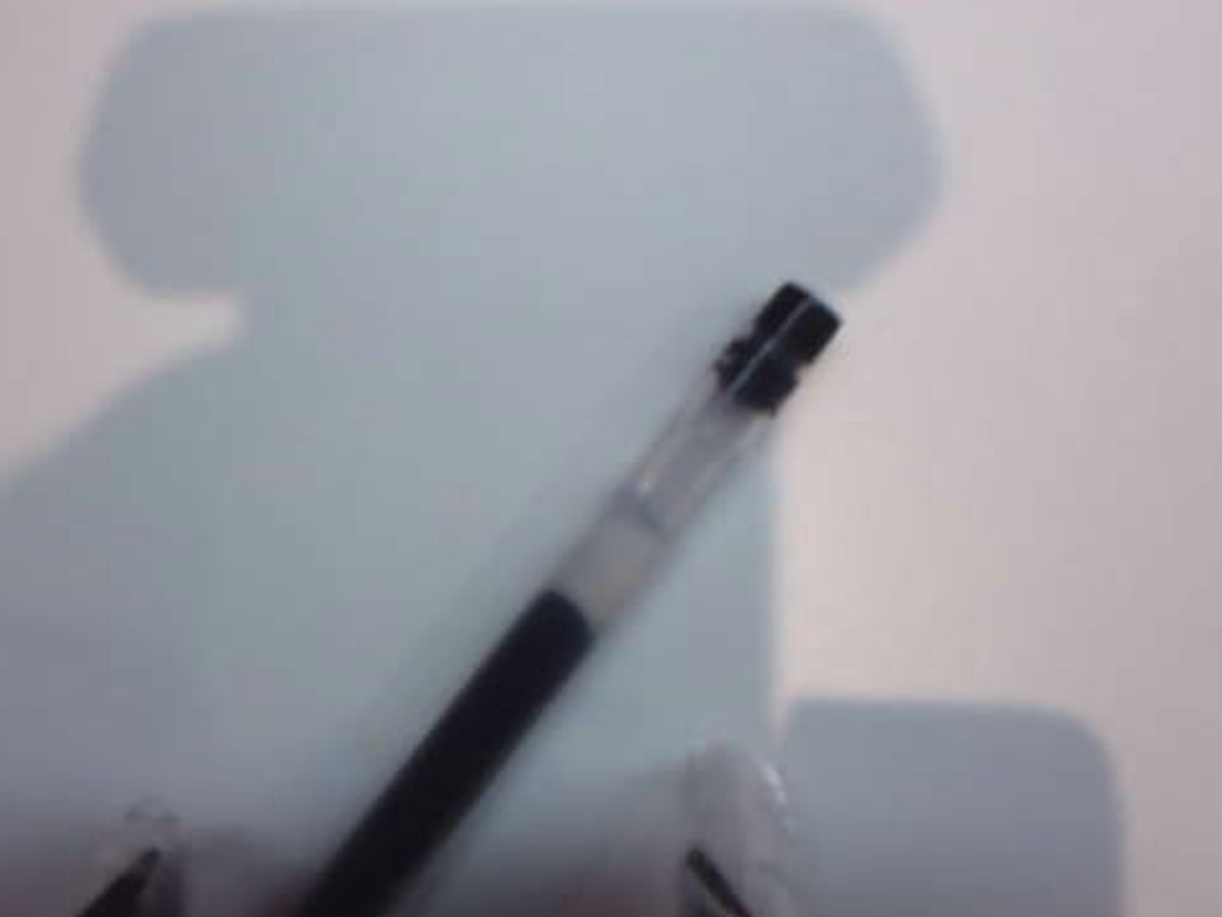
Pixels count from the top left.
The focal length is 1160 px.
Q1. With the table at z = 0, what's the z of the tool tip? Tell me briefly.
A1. The fingertips are 2.2 centimeters off the table.

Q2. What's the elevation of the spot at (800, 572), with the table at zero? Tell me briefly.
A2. Relative to the table, the height of the spot at (800, 572) is 0.0 centimeters.

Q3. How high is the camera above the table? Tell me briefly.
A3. The camera is 11.7 centimeters above the table.

